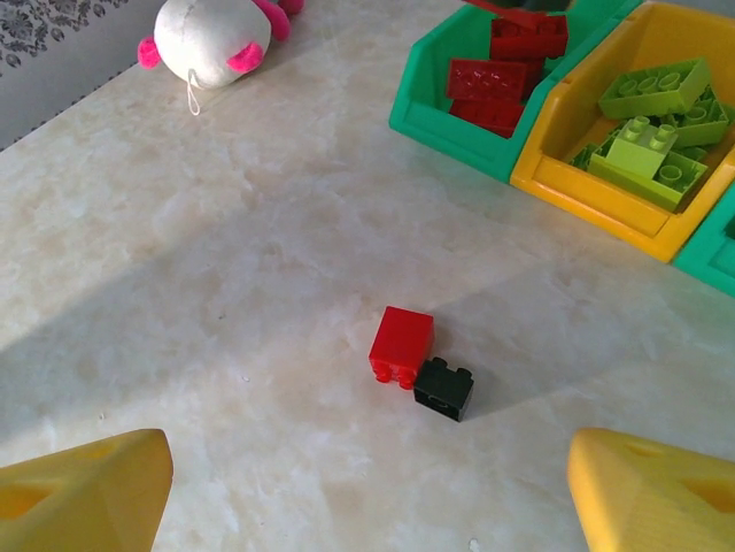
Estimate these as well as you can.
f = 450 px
jaws left of the small black brick located at (443, 386)?
1: No
2: Yes
2: Yes
so is the small red brick located at (402, 344) within 3.9 inches of the fingertips in a straight line or what?
1: Yes
2: No
2: No
